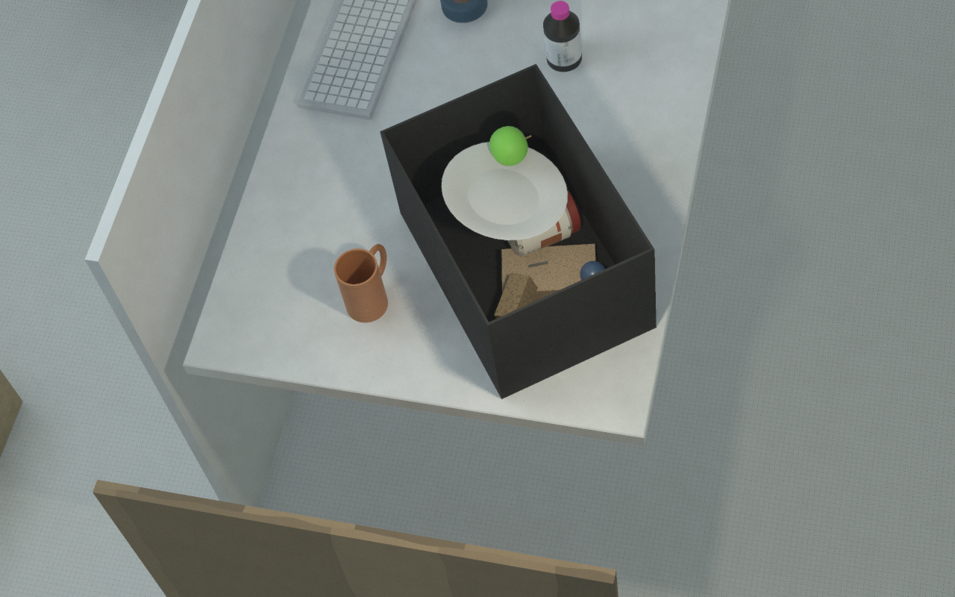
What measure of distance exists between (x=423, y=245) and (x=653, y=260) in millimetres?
400

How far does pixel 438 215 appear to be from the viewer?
2.704 m

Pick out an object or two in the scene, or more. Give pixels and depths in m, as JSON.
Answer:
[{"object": "mug", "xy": [362, 283], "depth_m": 2.526}, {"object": "bottle", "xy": [562, 38], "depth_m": 2.757}]

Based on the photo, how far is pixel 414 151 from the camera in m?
2.599

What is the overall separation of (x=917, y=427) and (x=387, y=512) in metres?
1.003

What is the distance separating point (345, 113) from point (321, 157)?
91 millimetres

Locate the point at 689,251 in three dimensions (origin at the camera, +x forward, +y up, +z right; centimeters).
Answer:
(341.2, 9.5, 42.6)

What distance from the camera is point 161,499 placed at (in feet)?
7.728

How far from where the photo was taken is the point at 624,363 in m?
2.535

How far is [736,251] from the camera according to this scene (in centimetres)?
340.0

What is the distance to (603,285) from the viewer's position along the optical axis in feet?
7.846

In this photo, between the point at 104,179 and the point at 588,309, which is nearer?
the point at 588,309

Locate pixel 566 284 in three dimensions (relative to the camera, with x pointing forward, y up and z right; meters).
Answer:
(2.554, 0.021, 0.134)

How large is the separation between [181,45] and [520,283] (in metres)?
0.623

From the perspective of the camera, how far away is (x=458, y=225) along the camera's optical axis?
2.690m

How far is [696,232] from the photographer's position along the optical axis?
3433mm

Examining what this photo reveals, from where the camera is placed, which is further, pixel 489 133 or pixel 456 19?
pixel 456 19

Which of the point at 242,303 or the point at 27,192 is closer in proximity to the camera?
the point at 242,303
